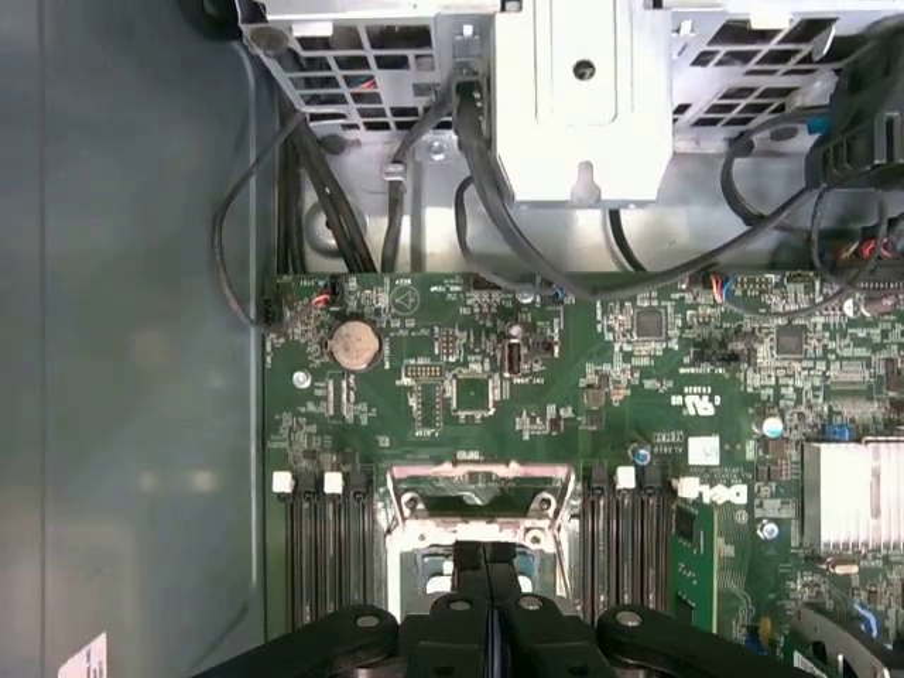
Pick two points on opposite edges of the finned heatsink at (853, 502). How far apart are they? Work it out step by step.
Actual size ≈ 4.3 cm
Opposite edges: (853, 442), (853, 550)
Apparent size = 550 - 442 = 108 px
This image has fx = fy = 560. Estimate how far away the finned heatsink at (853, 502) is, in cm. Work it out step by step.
Distance = focal length * actual size / apparent size = 560 * 4.3 / 108 = 22.3 cm
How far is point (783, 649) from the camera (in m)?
0.210
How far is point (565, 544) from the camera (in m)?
0.232
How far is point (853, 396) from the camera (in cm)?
23.0
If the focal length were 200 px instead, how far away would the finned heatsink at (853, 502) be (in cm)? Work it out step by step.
Distance = focal length * actual size / apparent size = 200 * 4.3 / 108 = 8.0 cm
